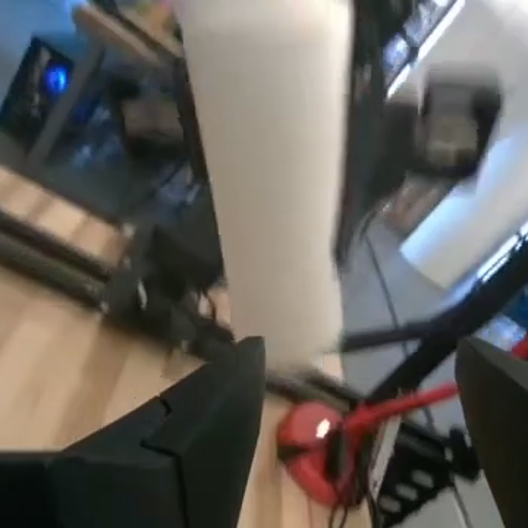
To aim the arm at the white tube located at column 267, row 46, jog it 2.6 cm to the left and 6.8 cm up.
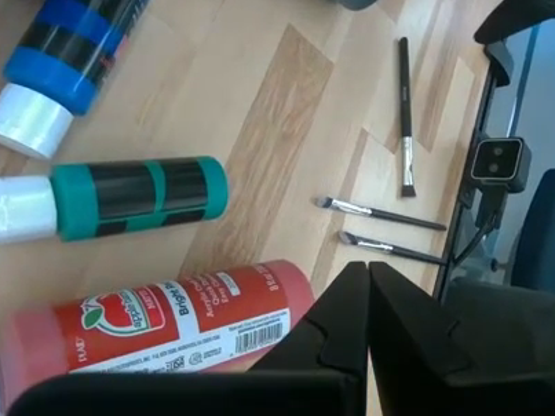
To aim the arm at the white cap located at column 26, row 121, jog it 13.1 cm to the left and 2.4 cm up.
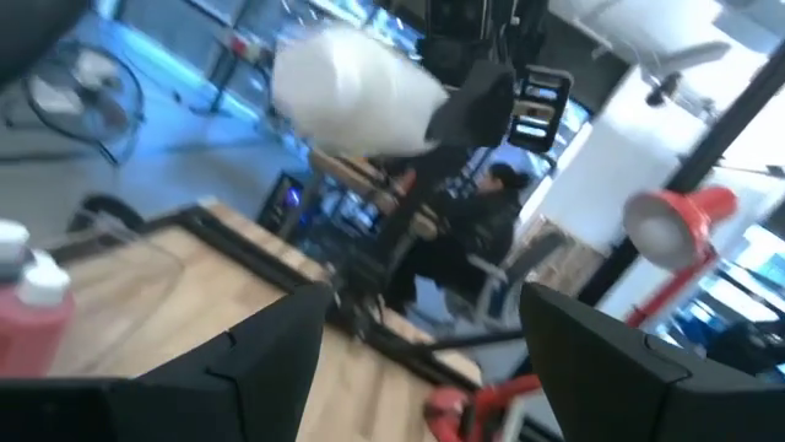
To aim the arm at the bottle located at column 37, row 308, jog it 28.2 cm to the left and 10.6 cm down.
